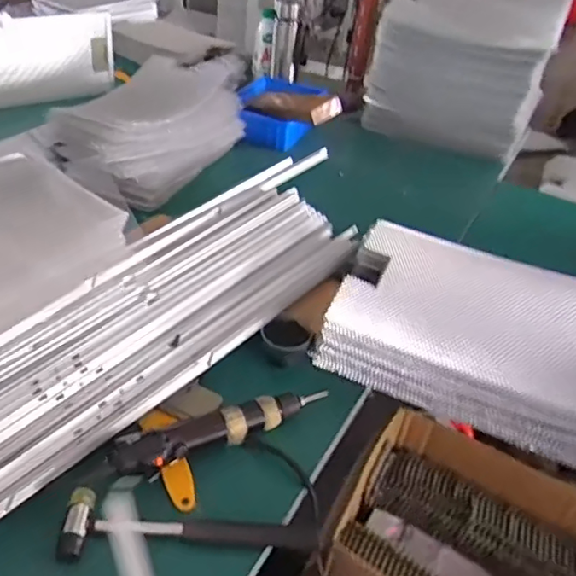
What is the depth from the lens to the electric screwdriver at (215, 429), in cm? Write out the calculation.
Opposite edges: (108, 462), (327, 397)
Real size across the view ≈ 25.1 cm
Apparent size = √((327 - 108)² + (462 - 397)²) = 228 px
Focal length ≈ 570 px
Distance from the camera = focal length · real size / apparent size = 570 · 25.1 / 228 = 62.8 cm
